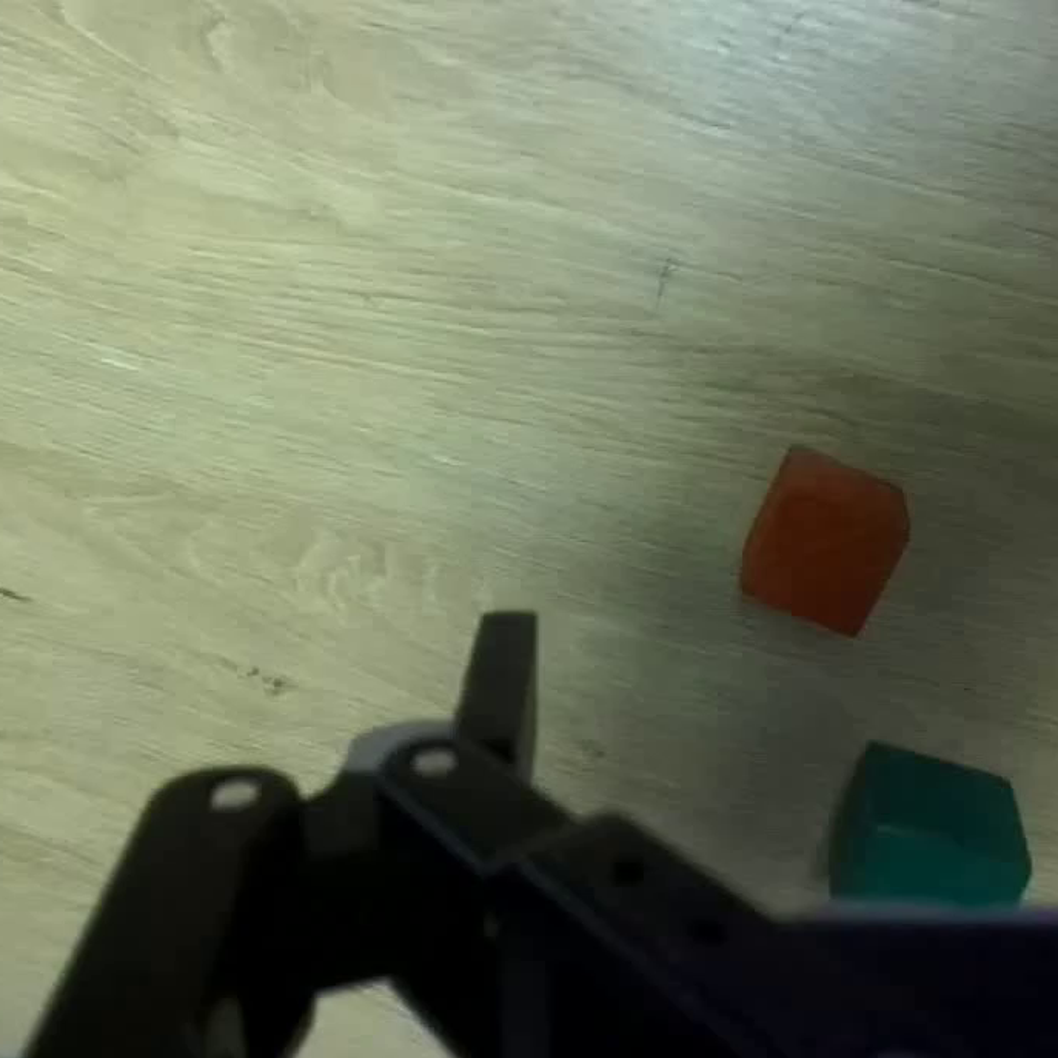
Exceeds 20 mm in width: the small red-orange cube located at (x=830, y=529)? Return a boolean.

true

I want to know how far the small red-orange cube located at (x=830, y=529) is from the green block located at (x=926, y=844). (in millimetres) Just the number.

106

